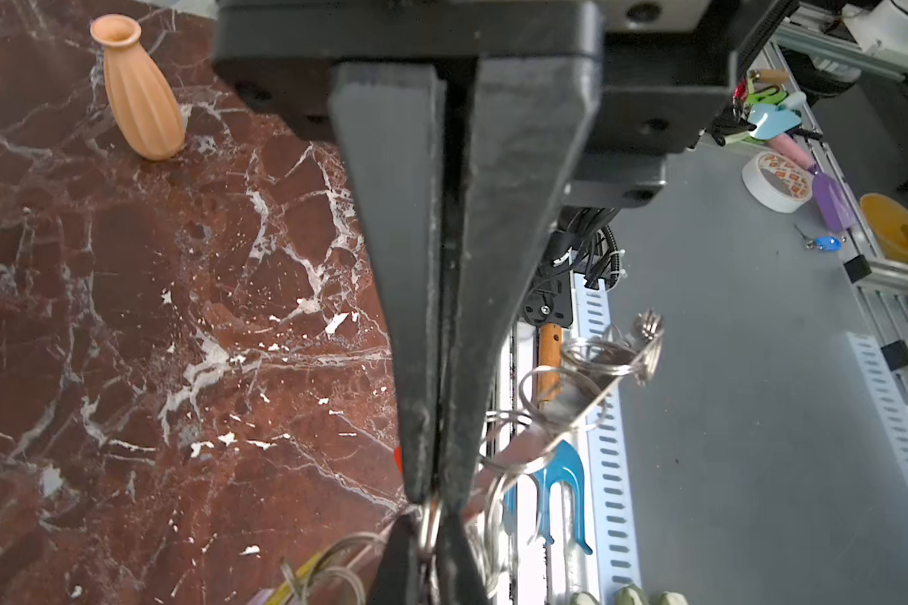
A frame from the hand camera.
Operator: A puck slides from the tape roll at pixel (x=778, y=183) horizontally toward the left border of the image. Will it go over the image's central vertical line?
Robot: yes
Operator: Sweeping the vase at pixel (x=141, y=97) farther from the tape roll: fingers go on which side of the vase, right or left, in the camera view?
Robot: right
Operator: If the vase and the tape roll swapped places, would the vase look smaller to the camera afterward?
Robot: yes
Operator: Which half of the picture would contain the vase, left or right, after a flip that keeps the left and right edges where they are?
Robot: left
